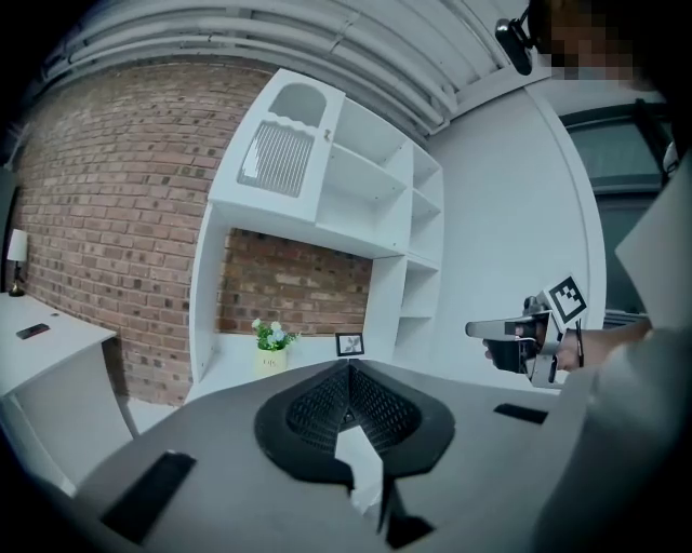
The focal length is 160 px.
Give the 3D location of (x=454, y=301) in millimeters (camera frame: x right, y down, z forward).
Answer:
(728, 173, 975)

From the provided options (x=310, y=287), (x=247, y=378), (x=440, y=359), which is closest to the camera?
(x=247, y=378)

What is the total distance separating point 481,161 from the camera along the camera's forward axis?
2.812 feet

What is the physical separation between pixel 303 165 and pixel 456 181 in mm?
1240

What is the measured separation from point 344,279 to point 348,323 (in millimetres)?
246

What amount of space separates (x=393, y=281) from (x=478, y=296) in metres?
0.646

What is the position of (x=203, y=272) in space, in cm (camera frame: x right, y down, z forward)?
(-38.0, -0.9, 35.6)

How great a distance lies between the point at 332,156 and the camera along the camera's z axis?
53.5cm

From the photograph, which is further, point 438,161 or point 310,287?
point 438,161

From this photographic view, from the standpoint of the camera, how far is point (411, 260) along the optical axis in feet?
2.188

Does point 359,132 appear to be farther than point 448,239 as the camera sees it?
No

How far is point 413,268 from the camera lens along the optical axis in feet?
2.618

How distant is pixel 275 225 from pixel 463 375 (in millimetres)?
1296

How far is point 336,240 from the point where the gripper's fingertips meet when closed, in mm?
516

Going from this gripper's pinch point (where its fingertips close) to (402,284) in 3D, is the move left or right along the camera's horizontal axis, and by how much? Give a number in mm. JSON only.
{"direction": "right", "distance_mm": 223}

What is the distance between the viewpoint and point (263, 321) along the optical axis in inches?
26.28

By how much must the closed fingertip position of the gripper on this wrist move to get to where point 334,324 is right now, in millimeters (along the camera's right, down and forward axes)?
(-68, 201, 725)

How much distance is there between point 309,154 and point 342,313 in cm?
72.0

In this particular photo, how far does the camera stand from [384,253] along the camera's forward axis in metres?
0.687

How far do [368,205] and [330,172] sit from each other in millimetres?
279

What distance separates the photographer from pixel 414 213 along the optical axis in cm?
86.8

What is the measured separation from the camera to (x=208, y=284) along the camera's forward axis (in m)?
0.403

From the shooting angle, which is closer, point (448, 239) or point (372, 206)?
point (372, 206)

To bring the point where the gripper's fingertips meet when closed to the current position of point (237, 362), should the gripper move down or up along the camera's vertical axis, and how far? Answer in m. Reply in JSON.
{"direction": "down", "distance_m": 0.259}

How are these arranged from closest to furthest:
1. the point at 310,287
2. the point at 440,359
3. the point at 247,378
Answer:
the point at 247,378, the point at 310,287, the point at 440,359

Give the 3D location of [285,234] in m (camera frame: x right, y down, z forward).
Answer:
(-0.232, -0.160, 0.599)

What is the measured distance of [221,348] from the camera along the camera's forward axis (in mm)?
511
